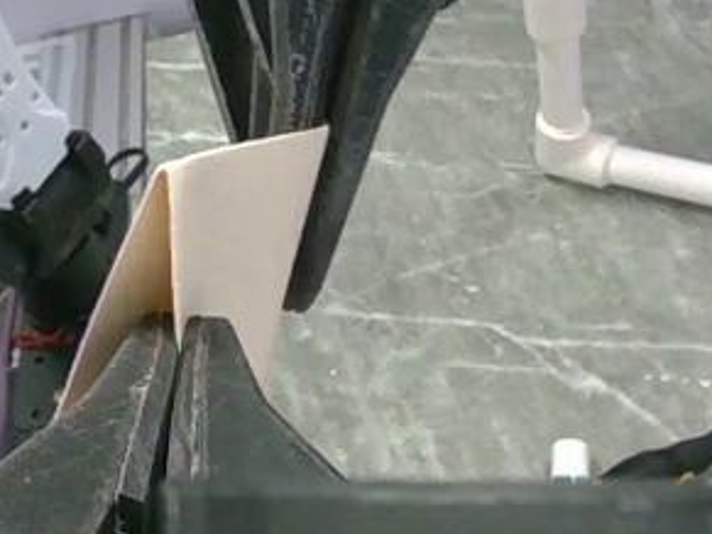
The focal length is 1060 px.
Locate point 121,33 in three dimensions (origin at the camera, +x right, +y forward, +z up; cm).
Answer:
(-20.3, 88.8, 20.1)

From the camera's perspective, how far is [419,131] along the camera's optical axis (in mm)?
772

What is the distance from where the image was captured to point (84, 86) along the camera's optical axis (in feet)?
2.79

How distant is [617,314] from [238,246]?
528 millimetres

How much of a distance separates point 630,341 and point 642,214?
0.10 metres

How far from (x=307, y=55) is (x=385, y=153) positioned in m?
0.58

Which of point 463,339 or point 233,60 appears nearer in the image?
point 233,60

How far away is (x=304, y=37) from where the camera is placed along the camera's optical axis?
17.9 centimetres

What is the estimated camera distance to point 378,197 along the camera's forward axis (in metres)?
0.74

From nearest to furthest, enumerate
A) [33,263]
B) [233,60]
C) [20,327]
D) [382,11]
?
[382,11]
[233,60]
[33,263]
[20,327]

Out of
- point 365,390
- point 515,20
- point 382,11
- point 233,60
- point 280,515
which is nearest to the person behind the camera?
point 280,515

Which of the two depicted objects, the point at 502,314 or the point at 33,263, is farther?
the point at 502,314

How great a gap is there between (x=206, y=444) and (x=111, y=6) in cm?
84.6

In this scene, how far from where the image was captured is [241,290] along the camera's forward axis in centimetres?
16.2

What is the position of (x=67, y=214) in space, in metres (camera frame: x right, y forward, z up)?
(-0.168, 0.601, 0.031)

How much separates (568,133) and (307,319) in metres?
0.20

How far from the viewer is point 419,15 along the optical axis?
18.1 centimetres

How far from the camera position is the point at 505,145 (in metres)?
0.75

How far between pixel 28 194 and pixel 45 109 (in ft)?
0.16

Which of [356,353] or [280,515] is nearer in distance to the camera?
[280,515]

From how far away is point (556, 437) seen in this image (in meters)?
0.61

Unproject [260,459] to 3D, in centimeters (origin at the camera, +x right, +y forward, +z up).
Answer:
(-0.8, 9.2, -1.6)

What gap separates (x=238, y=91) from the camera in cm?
21.2
